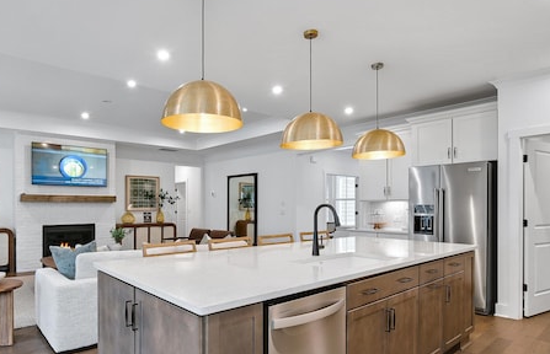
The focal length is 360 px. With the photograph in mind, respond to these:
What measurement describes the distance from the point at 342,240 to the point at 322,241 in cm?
36

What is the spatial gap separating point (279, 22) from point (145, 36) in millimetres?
1118

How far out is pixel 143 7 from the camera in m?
2.59

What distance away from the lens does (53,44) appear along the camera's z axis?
120 inches

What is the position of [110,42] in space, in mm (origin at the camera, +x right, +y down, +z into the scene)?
(-1433, -1164, 3083)

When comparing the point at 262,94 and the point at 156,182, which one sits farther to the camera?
the point at 156,182

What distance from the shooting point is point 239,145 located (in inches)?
327

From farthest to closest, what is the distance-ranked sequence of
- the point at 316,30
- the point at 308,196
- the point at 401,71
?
1. the point at 308,196
2. the point at 401,71
3. the point at 316,30

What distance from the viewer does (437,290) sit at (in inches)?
111

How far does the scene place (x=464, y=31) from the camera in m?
3.22

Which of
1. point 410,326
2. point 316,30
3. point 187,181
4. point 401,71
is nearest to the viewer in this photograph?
point 410,326

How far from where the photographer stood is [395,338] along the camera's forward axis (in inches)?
91.7

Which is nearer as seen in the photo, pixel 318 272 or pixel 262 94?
pixel 318 272

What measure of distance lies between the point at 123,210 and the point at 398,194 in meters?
5.89

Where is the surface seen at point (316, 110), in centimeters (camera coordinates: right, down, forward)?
(58, -96, 543)

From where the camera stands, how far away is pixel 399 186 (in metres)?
5.89

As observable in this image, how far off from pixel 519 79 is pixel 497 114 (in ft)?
1.43

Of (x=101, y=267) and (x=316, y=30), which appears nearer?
(x=101, y=267)

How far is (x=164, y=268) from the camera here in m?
2.08

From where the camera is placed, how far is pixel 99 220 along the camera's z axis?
736cm

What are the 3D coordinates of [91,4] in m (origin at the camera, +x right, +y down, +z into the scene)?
(-1.30, -1.22, 2.51)

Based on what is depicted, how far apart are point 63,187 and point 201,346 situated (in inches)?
267

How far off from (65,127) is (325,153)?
5068 mm
